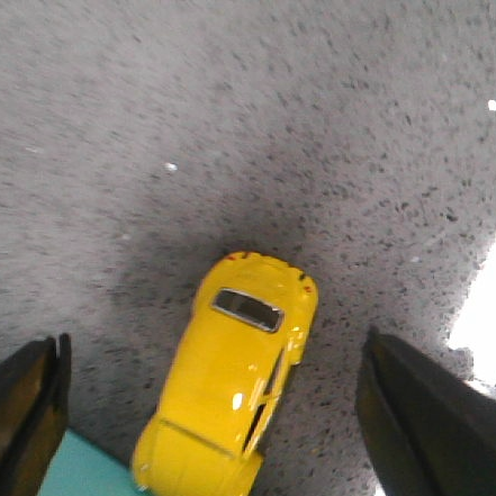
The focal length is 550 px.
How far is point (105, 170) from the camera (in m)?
0.255
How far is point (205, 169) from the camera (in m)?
0.241
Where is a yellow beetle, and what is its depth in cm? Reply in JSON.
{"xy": [197, 458], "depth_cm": 19.9}
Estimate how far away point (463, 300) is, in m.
0.209
